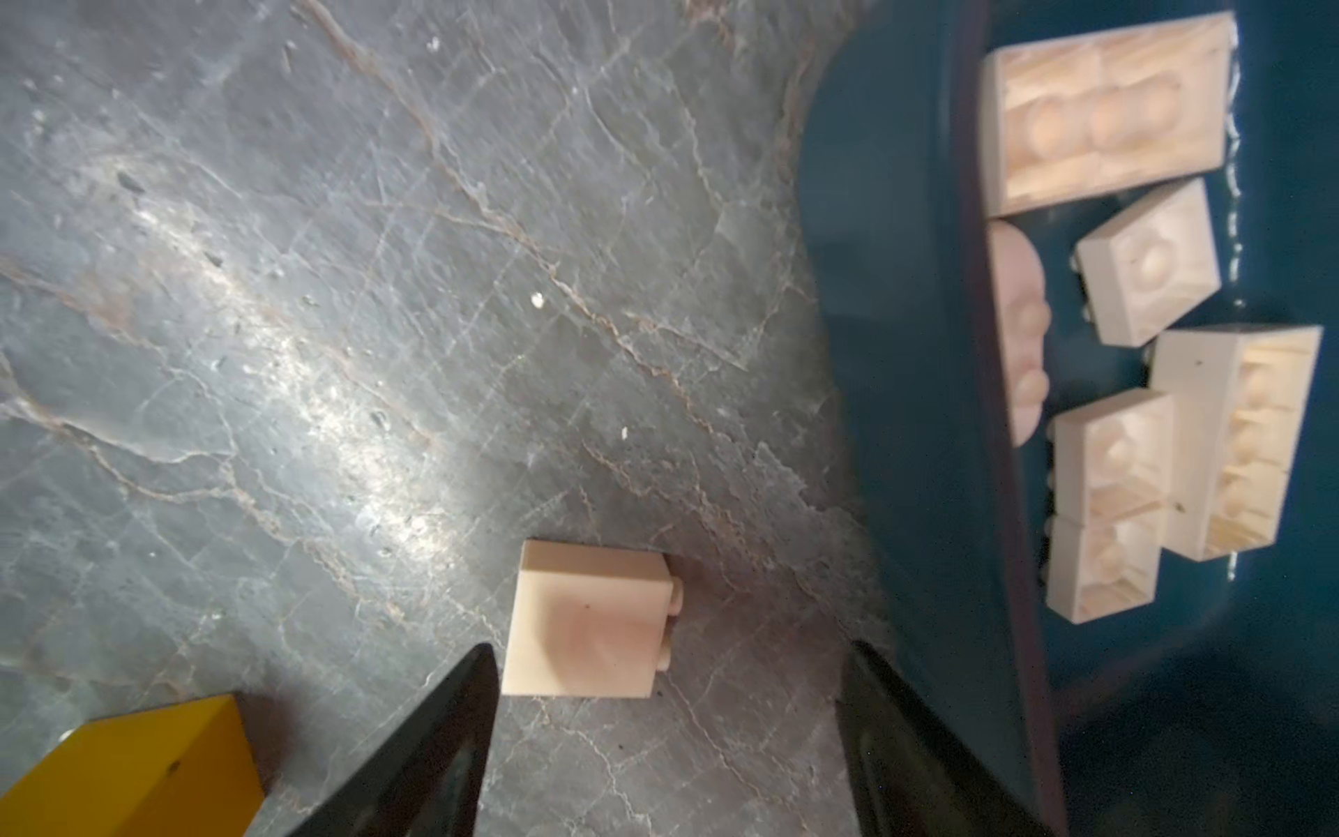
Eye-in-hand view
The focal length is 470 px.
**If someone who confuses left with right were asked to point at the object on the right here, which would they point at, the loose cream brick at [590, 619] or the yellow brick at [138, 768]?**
the yellow brick

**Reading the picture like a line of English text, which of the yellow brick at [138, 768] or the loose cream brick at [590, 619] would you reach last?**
the loose cream brick

